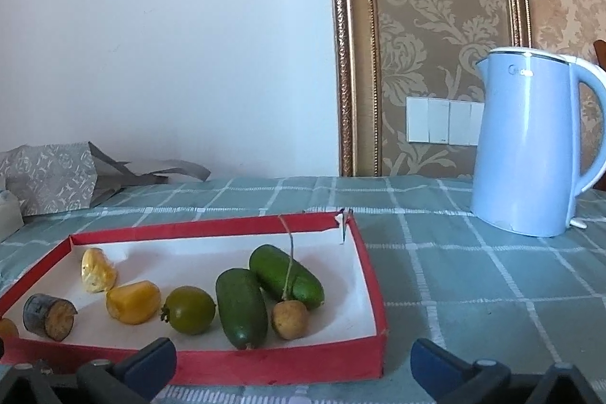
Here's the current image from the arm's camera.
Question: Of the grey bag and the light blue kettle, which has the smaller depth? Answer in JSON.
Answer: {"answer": "light blue kettle"}

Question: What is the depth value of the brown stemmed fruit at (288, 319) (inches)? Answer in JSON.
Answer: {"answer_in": 9.0}

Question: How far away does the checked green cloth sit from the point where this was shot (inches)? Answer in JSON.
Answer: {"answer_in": 9.6}

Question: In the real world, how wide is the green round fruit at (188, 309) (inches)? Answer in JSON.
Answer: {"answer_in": 1.5}

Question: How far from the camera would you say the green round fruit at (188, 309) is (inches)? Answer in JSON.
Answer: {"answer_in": 9.4}

